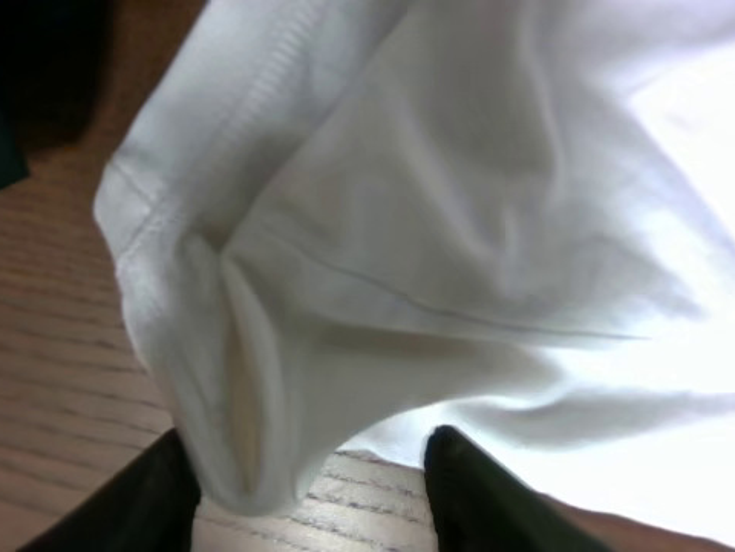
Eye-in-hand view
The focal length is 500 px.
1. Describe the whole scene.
White cloth with visible seams and folds fills most of the view, and its right side is brightly lit. It lies over a brown surface with wood grain, and there is a dark area in the upper left corner. Two blurry dark gripper fingers reach in from the bottom, on either side of a fold of the cloth.
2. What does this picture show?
A close-up of a crumpled piece of white fabric, probably a garment, on a wooden surface with dark gripper fingers at the bottom edge.
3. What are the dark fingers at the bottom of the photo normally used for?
Gripping and holding things.
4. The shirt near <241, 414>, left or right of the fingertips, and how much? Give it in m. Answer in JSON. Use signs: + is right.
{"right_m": -0.015}
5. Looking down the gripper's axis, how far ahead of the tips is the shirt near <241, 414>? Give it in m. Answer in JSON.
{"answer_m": 0.017}
